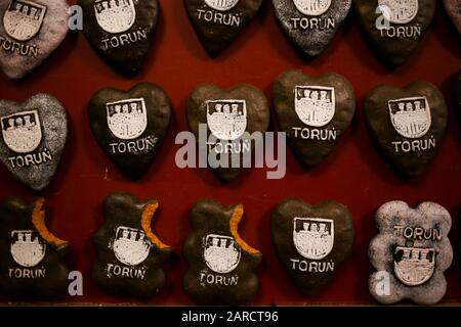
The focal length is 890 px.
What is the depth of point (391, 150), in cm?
50.5
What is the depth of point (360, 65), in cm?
51.6
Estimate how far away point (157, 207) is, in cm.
51.6
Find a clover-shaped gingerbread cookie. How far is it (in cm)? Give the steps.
Position in the image: (129, 248)
Edges: (123, 193), (134, 295)
Size in pixels = sqrt((134 - 123)^2 + (295 - 193)^2) = 103 px
Physical size: about 6.0 cm
Depth = focal length * physical size / size in pixels = 890 * 6.0 / 103 = 51.8 cm
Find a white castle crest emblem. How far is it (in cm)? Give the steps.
Position in the image: (313, 237)
Edges: (295, 218), (329, 253)
Size in pixels = sqrt((329 - 295)^2 + (253 - 218)^2) = 49 px
Physical size: about 2.8 cm
Depth = focal length * physical size / size in pixels = 890 * 2.8 / 49 = 50.9 cm
